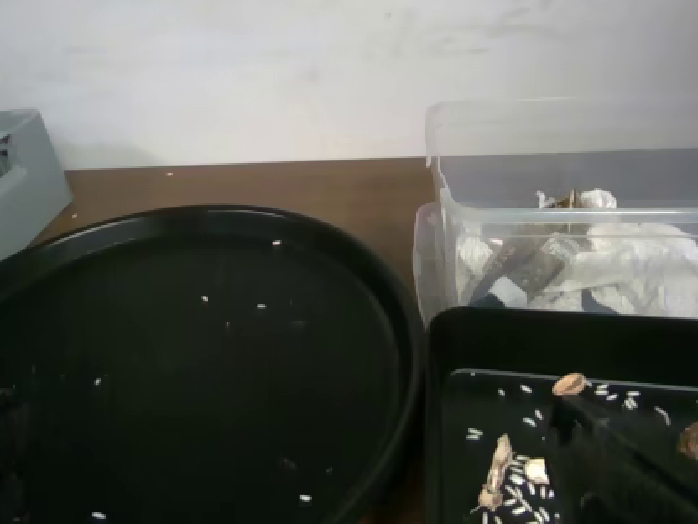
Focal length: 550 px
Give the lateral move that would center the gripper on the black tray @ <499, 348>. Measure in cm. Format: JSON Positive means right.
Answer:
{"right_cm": 12.4}
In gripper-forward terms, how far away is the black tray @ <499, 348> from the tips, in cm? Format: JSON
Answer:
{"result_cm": 18.5}
